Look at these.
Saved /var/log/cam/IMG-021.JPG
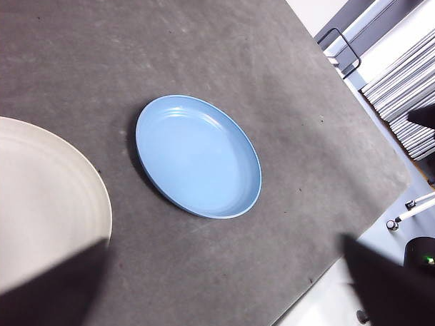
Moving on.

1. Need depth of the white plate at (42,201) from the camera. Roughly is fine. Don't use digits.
Thirty-two centimetres
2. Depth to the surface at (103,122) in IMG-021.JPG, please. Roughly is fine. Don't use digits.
Forty-one centimetres
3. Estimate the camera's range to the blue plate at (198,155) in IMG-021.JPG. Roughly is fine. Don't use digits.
Forty-seven centimetres
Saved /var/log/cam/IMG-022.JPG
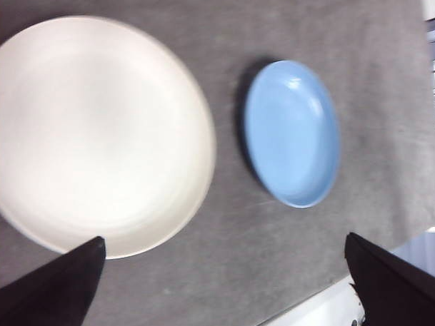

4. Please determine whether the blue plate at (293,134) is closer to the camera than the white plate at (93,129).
No
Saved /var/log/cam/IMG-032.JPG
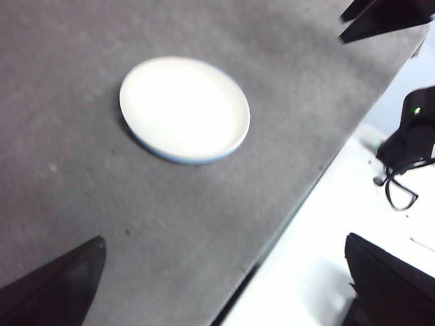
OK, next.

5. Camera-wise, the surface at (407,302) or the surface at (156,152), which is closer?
The surface at (407,302)
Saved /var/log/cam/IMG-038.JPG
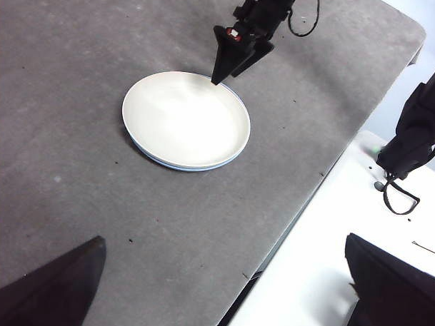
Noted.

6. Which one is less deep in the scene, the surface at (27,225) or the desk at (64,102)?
The surface at (27,225)
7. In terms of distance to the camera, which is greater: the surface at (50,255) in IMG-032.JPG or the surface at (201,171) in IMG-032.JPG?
The surface at (201,171) in IMG-032.JPG
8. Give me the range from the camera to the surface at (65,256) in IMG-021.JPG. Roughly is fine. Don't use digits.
Thirty-one centimetres
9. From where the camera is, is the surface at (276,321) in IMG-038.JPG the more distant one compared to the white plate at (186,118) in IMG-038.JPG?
No
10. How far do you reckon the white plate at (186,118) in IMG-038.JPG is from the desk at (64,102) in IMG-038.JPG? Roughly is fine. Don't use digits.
Nineteen centimetres
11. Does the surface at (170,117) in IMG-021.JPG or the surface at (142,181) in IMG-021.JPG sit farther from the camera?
The surface at (170,117) in IMG-021.JPG
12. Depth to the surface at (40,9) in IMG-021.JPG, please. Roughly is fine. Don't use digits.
Forty-five centimetres
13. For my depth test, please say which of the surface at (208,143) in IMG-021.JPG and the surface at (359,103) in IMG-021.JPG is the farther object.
The surface at (359,103) in IMG-021.JPG
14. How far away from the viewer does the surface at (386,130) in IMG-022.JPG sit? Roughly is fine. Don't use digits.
Sixty-seven centimetres
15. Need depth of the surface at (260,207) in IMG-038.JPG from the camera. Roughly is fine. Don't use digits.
Forty-nine centimetres
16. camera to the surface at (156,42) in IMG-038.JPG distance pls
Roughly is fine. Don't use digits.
Sixty-three centimetres
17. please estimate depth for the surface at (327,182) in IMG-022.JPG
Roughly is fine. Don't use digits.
Forty-seven centimetres
